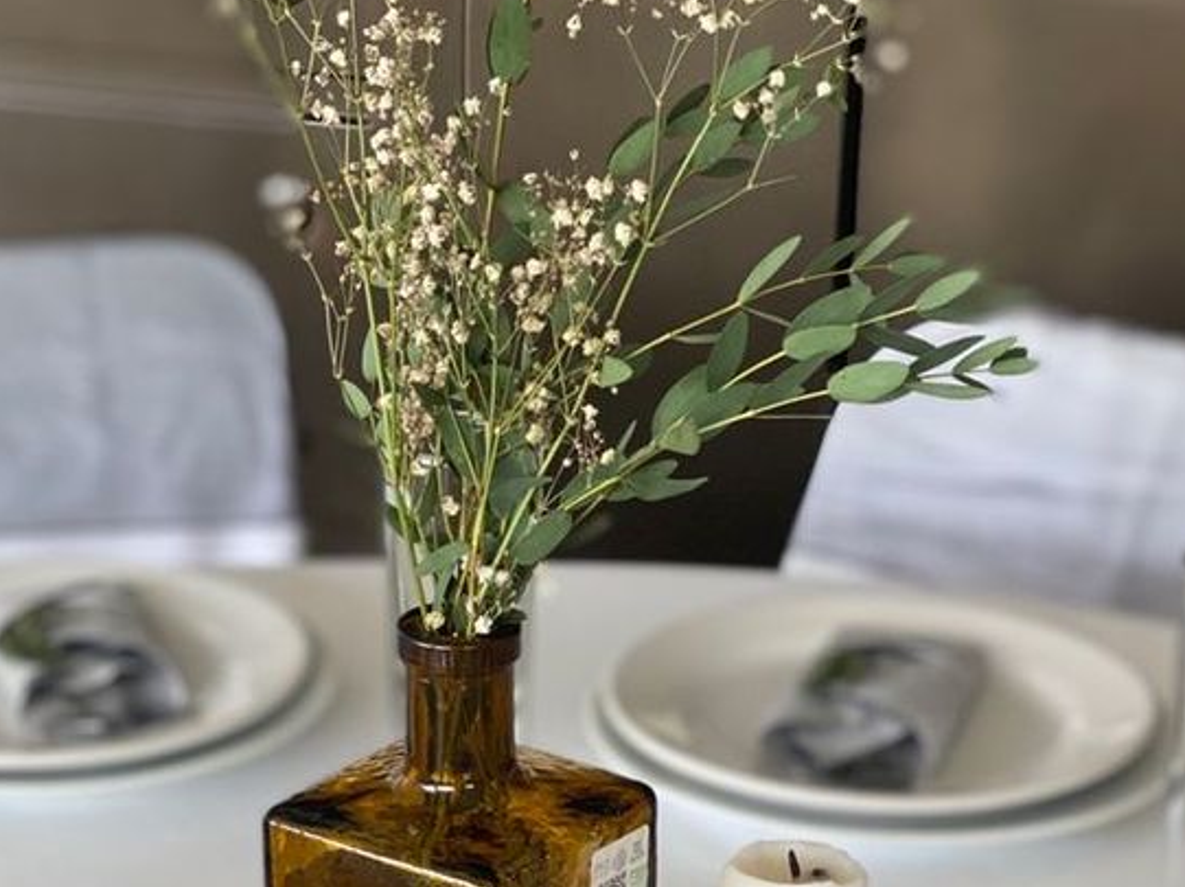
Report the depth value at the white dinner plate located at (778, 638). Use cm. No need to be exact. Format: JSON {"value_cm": 177}
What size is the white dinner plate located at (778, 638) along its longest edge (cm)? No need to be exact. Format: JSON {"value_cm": 24}
